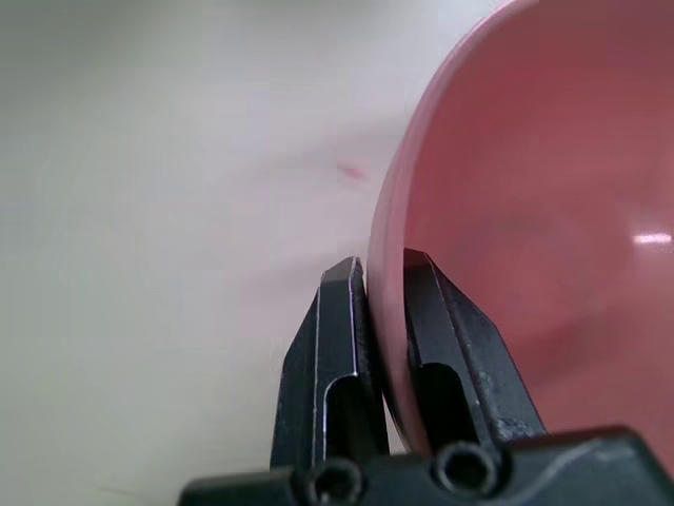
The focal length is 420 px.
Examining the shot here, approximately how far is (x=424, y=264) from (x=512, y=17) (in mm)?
46

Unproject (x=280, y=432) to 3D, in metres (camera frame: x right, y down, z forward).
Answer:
(-0.007, 0.026, 0.060)

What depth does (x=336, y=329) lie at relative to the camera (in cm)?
6.8

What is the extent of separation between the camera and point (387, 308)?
68 millimetres

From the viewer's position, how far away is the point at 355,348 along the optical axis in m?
0.065

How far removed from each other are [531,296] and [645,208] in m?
0.056

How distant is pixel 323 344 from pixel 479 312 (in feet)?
0.086

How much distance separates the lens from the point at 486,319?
0.221 ft

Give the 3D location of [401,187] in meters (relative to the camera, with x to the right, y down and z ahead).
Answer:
(0.012, -0.011, 0.071)

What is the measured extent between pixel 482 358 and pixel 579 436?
0.052 feet

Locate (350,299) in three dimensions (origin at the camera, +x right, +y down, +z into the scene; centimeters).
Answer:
(0.3, 0.8, 7.2)

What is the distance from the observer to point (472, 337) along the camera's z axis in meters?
0.064

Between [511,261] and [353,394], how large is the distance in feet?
0.273

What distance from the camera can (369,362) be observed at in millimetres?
67

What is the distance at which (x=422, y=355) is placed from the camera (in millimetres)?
62

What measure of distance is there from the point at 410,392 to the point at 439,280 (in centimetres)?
2.0

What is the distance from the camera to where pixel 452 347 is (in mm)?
63

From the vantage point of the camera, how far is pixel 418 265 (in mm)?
76
